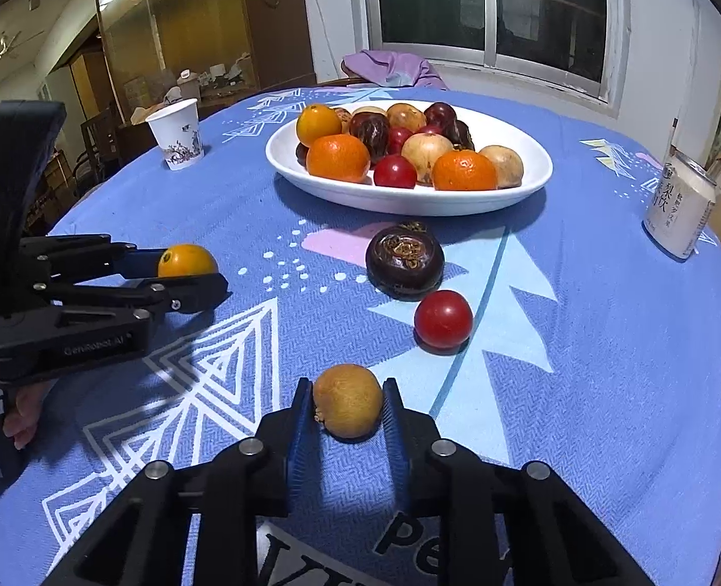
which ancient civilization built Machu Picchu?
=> the Inca
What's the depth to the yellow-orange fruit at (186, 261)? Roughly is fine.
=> 161 millimetres.
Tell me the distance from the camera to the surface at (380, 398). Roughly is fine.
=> 113 millimetres.
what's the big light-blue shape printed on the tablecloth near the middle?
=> a stylized tree
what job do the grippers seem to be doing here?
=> They seem to be picking up fruit from the table, probably to put it on the white plate.
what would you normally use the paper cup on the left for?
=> It's for holding a drink.
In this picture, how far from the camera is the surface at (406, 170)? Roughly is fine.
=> 203 millimetres.
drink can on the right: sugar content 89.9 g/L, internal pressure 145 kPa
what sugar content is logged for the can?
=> 89.9 g/L
